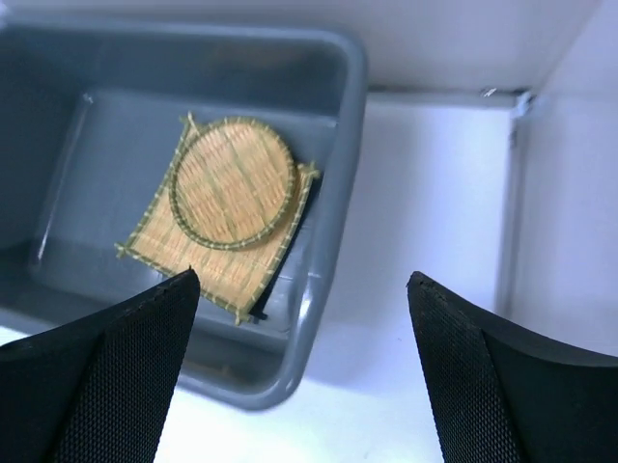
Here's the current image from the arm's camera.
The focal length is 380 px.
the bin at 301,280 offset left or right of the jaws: Left 0.009 m
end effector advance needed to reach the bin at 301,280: 0.107 m
